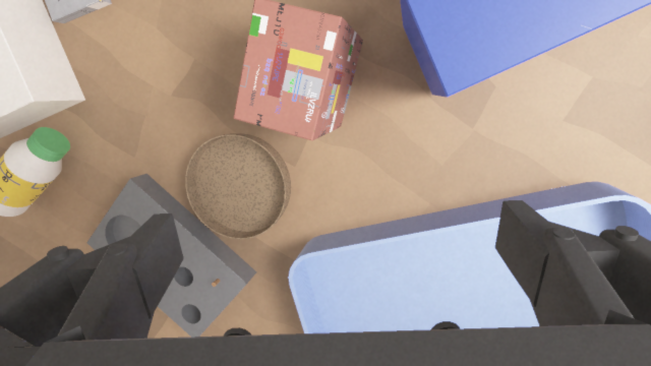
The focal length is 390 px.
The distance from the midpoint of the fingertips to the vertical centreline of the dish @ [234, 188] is 0.128 m.
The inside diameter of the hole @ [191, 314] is 0.020 m.
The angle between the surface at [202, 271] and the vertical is 90 deg.
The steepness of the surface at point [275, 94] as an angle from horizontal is 0 deg.
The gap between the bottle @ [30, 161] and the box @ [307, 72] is 0.206 m.
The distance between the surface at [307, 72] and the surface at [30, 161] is 0.284 m.
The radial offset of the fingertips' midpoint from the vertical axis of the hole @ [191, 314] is 0.232 m.
